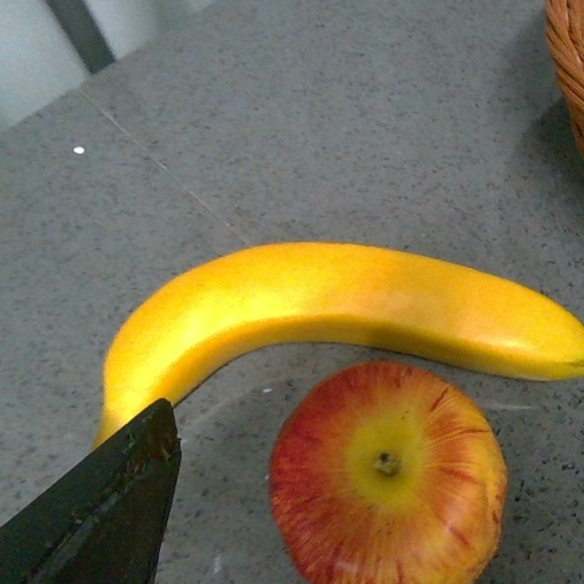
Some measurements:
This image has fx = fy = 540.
(1) If this photo were flipped upside down, would the apple at pixel column 389, row 482 appear below the banana at pixel column 343, row 306?
Solution: no
(2) If y increases upward from the bottom of the image, is the y of the apple at pixel column 389, row 482 minus the y of the banana at pixel column 343, row 306 positive or negative?
Solution: negative
